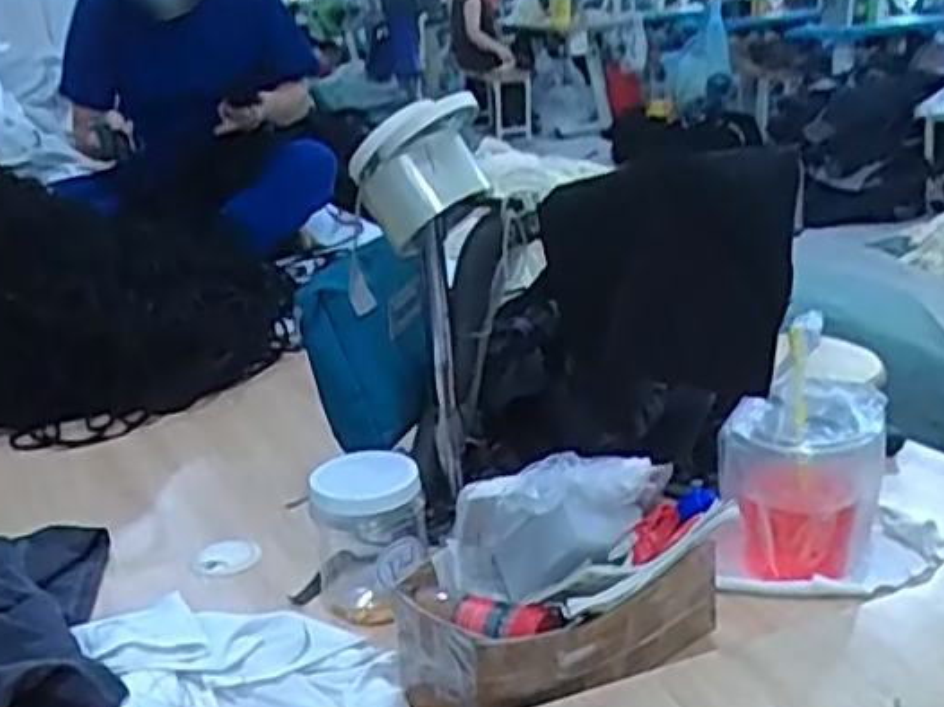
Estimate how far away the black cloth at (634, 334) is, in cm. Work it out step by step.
Edges: (498, 314), (786, 314)
Real span ~ 26.0 cm
Span in the image = 786 - 498 = 288 px
Focal length ~ 1080 px
Distance from the camera = focal length * real span / span in the image = 1080 * 26.0 / 288 = 97.5 cm
